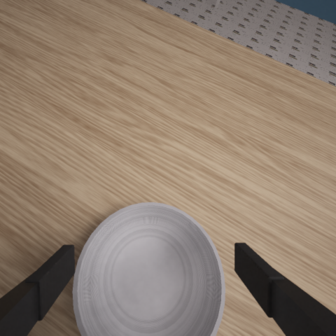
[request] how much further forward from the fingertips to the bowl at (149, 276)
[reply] The along-axis distance from the fingertips to the bowl at (149, 276) works out to 4.3 cm.
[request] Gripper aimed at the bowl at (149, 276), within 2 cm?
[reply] no
